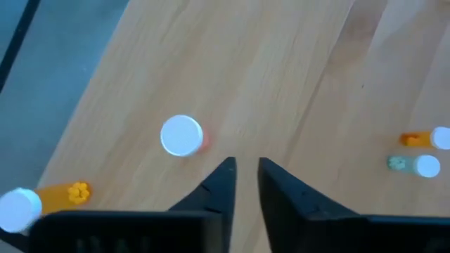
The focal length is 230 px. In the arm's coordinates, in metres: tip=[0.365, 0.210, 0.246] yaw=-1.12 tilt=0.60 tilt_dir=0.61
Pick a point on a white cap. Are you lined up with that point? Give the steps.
White cap: at (21, 204)
Going straight down, the gripper lands at: (250, 175)
Error right in the picture: about -0.147 m
Error up in the picture: about -0.020 m
Picture right, in the arm's axes = (cos(yaw), sin(yaw)) = (cos(-1.12), sin(-1.12)) = (0.436, -0.900)
Picture up, in the arm's axes = (-sin(yaw), cos(yaw)) = (0.900, 0.436)
Move = error right * picture right + error up * picture up = -0.147 * (0.436, -0.900) + (-0.020) * (0.900, 0.436) = (-0.082, 0.124) m
Target = tip + move = (0.365, 0.210) + (-0.082, 0.124) = (0.283, 0.334) m
Length of the move = sqrt((-0.082)^2 + 0.124^2) = 0.149 m
Lined up (within 0.02 m)? 0.149 >= 0.02, so no
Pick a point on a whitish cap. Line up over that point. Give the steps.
Whitish cap: at (427, 164)
Going straight down, the gripper lands at: (250, 175)
Error right in the picture: about 0.215 m
Error up in the picture: about 0.014 m
Picture right, in the arm's axes = (cos(yaw), sin(yaw)) = (cos(-1.12), sin(-1.12)) = (0.436, -0.900)
Picture up, in the arm's axes = (-sin(yaw), cos(yaw)) = (0.900, 0.436)
Move = error right * picture right + error up * picture up = 0.215 * (0.436, -0.900) + 0.014 * (0.900, 0.436) = (0.106, -0.187) m
Target = tip + move = (0.365, 0.210) + (0.106, -0.187) = (0.471, 0.023) m
Length of the move = sqrt(0.106^2 + (-0.187)^2) = 0.215 m
Lined up already (within 0.02 m)? 0.215 >= 0.02, so no
